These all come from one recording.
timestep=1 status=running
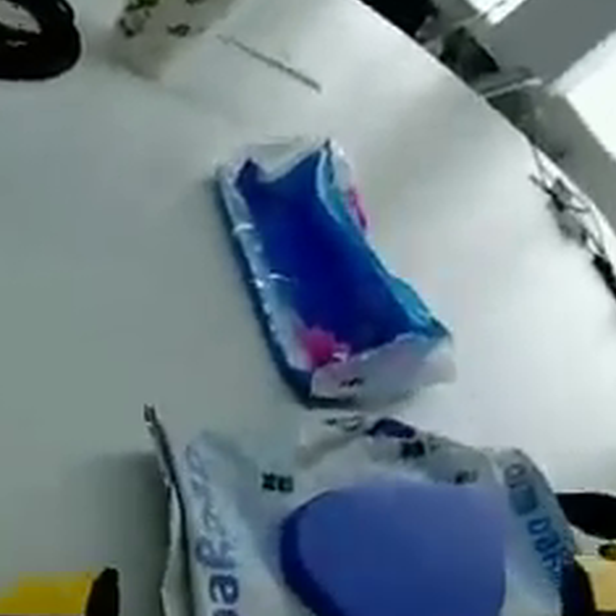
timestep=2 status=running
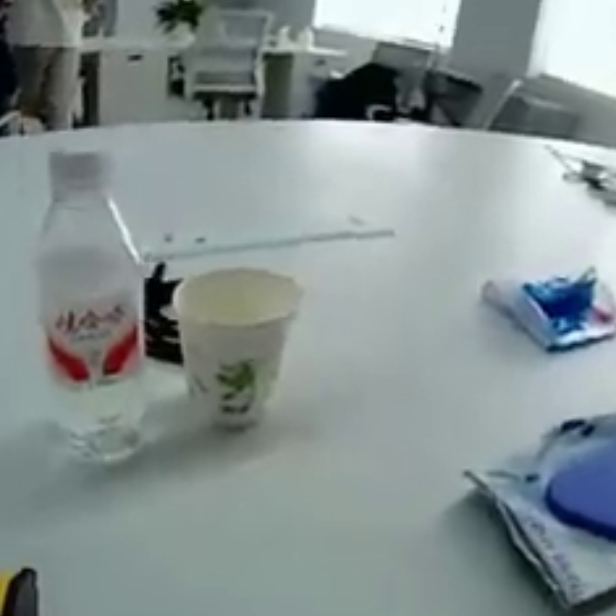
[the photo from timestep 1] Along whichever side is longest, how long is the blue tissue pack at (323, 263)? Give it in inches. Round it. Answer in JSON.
{"answer_in": 6}
